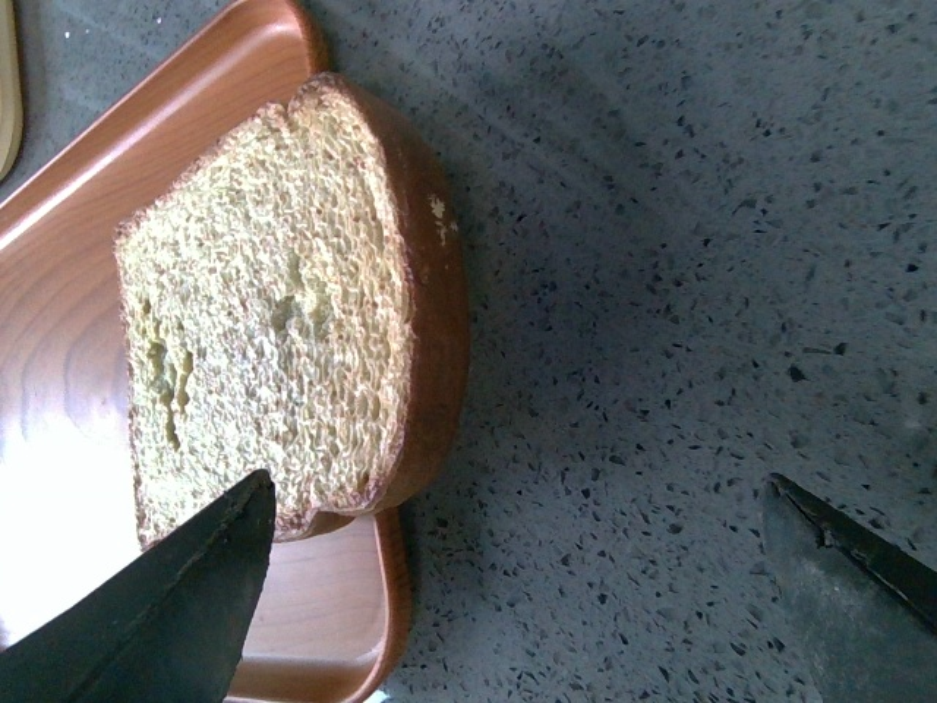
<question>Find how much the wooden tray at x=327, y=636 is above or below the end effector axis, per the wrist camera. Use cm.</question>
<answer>9.0 down</answer>
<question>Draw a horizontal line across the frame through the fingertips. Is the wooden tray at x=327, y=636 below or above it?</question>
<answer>below</answer>
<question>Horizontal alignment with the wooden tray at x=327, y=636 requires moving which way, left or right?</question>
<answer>left</answer>
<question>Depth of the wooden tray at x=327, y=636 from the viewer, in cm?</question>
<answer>17.4</answer>
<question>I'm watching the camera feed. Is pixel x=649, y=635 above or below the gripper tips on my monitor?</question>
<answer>below</answer>
